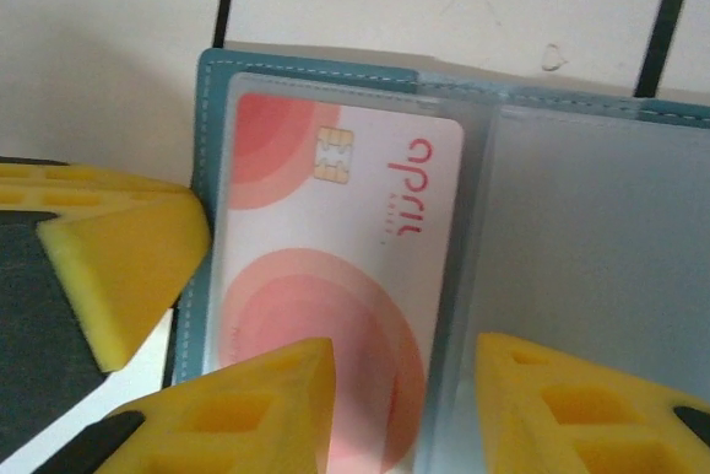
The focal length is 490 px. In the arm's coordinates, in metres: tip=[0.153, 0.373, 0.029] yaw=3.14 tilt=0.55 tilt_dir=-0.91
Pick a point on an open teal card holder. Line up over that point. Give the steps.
Open teal card holder: at (614, 241)
Going straight down, the gripper lands at: (415, 349)
Error right in the image ≈ 0.038 m
Error up in the image ≈ 0.023 m
Image right, in the arm's axes = (cos(yaw), sin(yaw)) = (cos(3.14), sin(3.14)) = (-1.000, 0.002)
Image up, in the arm's axes = (-sin(yaw), cos(yaw)) = (-0.002, -1.000)
Move = error right × image right + error up × image up = 0.038 × (-1.000, 0.002) + 0.023 × (-0.002, -1.000) = (-0.038, -0.023) m
Target = tip + move = (0.153, 0.373) + (-0.038, -0.023) = (0.115, 0.350) m
Length of the move = √((-0.038)² + (-0.023)²) = 0.044 m
Lined up before the move (within 0.02 m)? 0.044 ≥ 0.02, so no
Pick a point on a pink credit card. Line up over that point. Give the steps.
Pink credit card: at (332, 253)
Going straight down, the gripper lands at: (415, 349)
Error right in the image ≈ -0.018 m
Error up in the image ≈ 0.019 m
Image right, in the arm's axes = (cos(yaw), sin(yaw)) = (cos(3.14), sin(3.14)) = (-1.000, 0.002)
Image up, in the arm's axes = (-sin(yaw), cos(yaw)) = (-0.002, -1.000)
Move = error right × image right + error up × image up = -0.018 × (-1.000, 0.002) + 0.019 × (-0.002, -1.000) = (0.018, -0.019) m
Target = tip + move = (0.153, 0.373) + (0.018, -0.019) = (0.171, 0.354) m
Length of the move = √(0.018² + (-0.019)²) = 0.026 m
Lined up before the move (within 0.02 m)? 0.026 ≥ 0.02, so no
